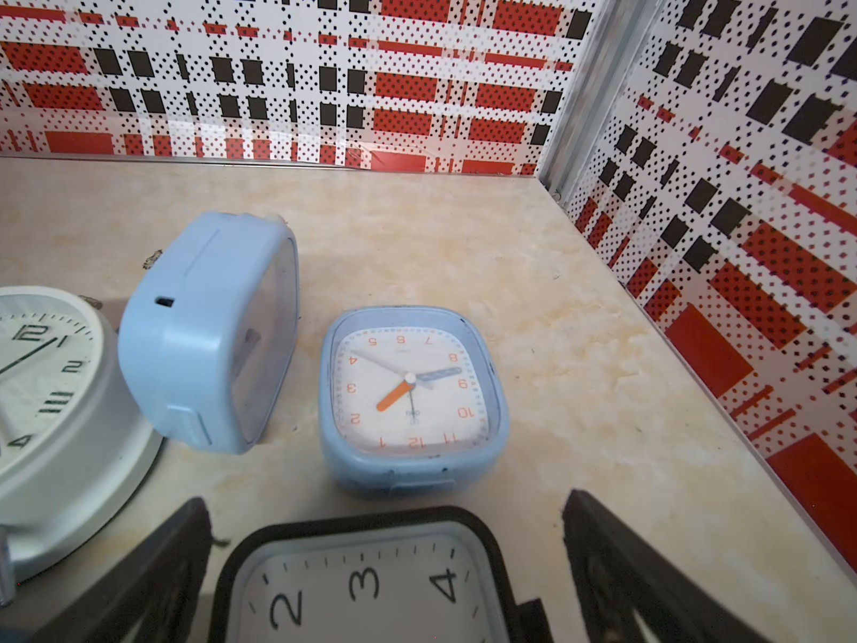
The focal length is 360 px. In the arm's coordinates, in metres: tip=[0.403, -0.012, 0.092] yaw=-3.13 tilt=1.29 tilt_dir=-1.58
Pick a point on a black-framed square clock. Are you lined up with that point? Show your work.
Black-framed square clock: pixel (363, 583)
Where the gripper would land if lowered straight down: (368, 574)
Error right in the image ≈ -0.001 m
Error up in the image ≈ -0.002 m
Image right, in the arm's axes = (cos(yaw), sin(yaw)) = (cos(-3.13), sin(-3.13)) = (-1.000, -0.012)
Image up, in the arm's axes = (-sin(yaw), cos(yaw)) = (0.012, -1.000)
Move = error right * image right + error up * image up = -0.001 * (-1.000, -0.012) + (-0.002) * (0.012, -1.000) = (0.001, 0.002) m
New position = tip + move = (0.403, -0.012) + (0.001, 0.002) = (0.404, -0.010) m
Distance to move = sqrt(0.001^2 + 0.002^2) = 0.002 m
Lined up (within 0.02 m)? 0.002 < 0.02, so yes
